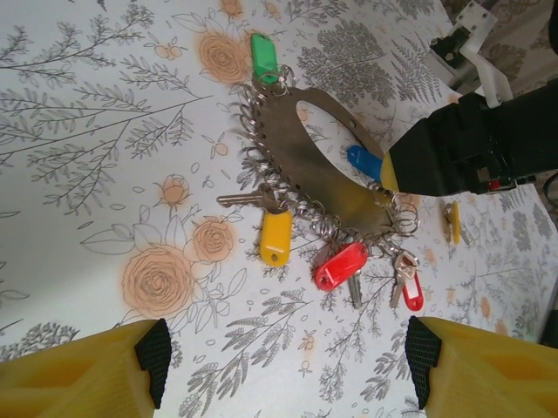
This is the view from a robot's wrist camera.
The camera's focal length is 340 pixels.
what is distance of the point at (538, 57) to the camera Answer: 54.4 centimeters
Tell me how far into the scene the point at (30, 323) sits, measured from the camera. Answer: 15.4 centimeters
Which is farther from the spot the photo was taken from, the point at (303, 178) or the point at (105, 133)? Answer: The point at (303, 178)
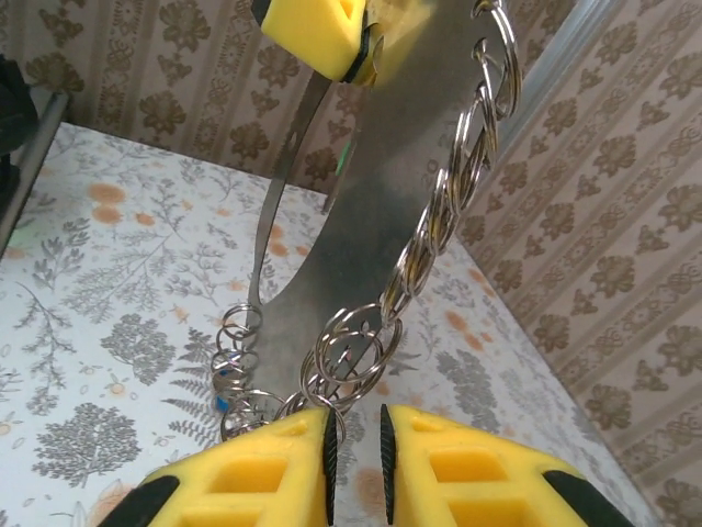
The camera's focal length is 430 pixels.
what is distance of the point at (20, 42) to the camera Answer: 55.6 centimeters
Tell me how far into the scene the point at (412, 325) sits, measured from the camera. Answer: 58.7 centimeters
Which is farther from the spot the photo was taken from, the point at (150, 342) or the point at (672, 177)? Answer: The point at (672, 177)
